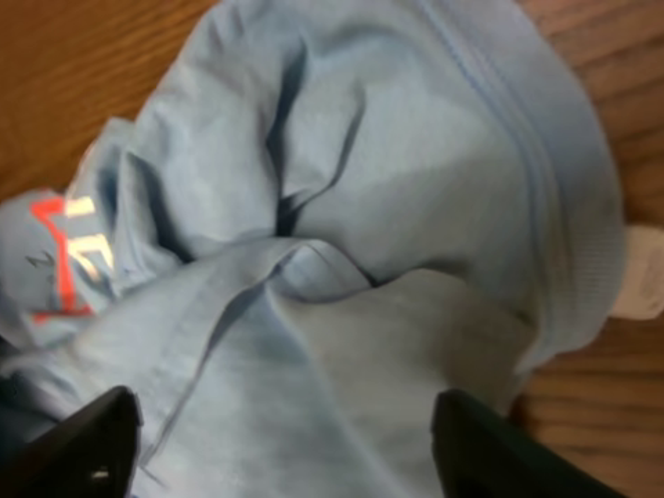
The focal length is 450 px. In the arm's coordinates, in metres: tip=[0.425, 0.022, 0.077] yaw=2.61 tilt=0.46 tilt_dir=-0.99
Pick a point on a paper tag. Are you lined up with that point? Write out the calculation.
Paper tag: at (663, 249)
Spot straight below the gripper: (342, 335)
Offset right in the picture ~ 0.083 m
Offset up in the picture ~ 0.024 m
Picture right, in the arm's axes = (cos(yaw), sin(yaw)) = (cos(2.61), sin(2.61)) = (-0.862, 0.507)
Picture up, in the arm's axes = (-sin(yaw), cos(yaw)) = (-0.507, -0.862)
Move = offset right * picture right + offset up * picture up = 0.083 * (-0.862, 0.507) + 0.024 * (-0.507, -0.862) = (-0.084, 0.021) m
Goal = tip + move = (0.425, 0.022) + (-0.084, 0.021) = (0.341, 0.043) m
Length of the move = sqrt((-0.084)**2 + 0.021**2) = 0.087 m
Lined up (within 0.02 m)? 0.087 >= 0.02, so no
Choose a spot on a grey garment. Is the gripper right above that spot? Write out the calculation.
Grey garment: at (324, 246)
Spot straight below the gripper: (342, 335)
Offset right in the picture ~ -0.016 m
Offset up in the picture ~ 0.020 m
Picture right, in the arm's axes = (cos(yaw), sin(yaw)) = (cos(2.61), sin(2.61)) = (-0.862, 0.507)
Picture up, in the arm's axes = (-sin(yaw), cos(yaw)) = (-0.507, -0.862)
Move = offset right * picture right + offset up * picture up = -0.016 * (-0.862, 0.507) + 0.020 * (-0.507, -0.862) = (0.004, -0.025) m
Goal = tip + move = (0.425, 0.022) + (0.004, -0.025) = (0.429, -0.003) m
Length of the move = sqrt(0.004**2 + (-0.025)**2) = 0.025 m
Lined up (within 0.02 m)? 0.025 >= 0.02, so no
